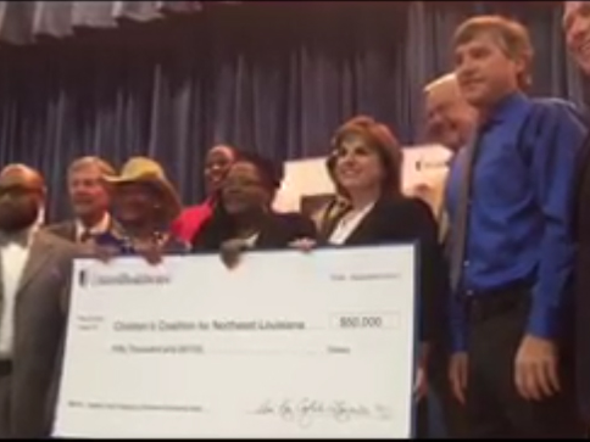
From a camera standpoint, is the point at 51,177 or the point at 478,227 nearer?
the point at 478,227

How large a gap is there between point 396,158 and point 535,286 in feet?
1.09

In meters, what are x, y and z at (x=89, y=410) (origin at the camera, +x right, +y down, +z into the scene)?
(-0.31, 0.29, 1.71)

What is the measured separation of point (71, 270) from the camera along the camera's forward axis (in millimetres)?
1800

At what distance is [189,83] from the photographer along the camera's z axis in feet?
8.17

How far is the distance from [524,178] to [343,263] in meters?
0.29

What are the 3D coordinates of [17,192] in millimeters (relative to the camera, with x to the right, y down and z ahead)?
(-460, -47, 1883)

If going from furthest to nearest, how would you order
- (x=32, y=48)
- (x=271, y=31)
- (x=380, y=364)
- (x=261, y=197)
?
(x=271, y=31) > (x=32, y=48) > (x=261, y=197) > (x=380, y=364)

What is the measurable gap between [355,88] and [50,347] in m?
1.43

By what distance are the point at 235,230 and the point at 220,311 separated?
0.75 feet

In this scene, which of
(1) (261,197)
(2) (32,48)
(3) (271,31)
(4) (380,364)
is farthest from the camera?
(3) (271,31)

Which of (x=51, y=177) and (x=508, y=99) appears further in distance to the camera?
(x=51, y=177)

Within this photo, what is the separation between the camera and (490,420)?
1575 mm

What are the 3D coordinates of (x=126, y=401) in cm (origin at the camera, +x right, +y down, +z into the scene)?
(-25, 27, 168)

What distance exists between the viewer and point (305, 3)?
9.64ft

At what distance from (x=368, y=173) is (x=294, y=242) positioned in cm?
16

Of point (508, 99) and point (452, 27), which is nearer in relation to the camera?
point (508, 99)

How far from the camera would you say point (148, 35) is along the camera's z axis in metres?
2.60

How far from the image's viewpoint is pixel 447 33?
3.07 m

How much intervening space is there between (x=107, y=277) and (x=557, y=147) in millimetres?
707

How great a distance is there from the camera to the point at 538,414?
154 centimetres

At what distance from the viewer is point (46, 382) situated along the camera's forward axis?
1792 mm

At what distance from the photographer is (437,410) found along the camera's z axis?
160 cm
